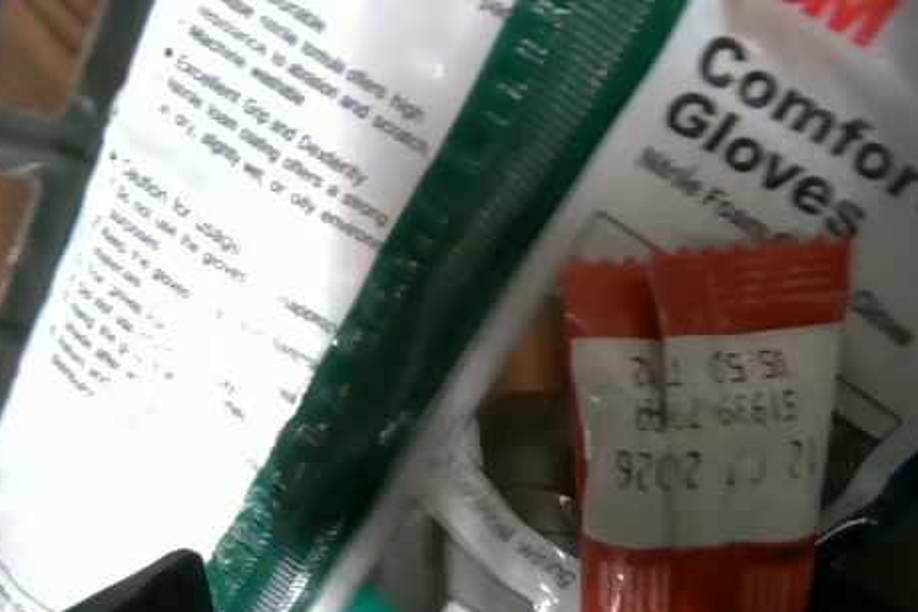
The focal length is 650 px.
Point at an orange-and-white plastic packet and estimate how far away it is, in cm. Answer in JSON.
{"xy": [703, 399], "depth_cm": 7.9}
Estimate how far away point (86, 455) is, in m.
0.12
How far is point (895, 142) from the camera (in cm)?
8.0
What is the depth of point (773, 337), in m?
0.08
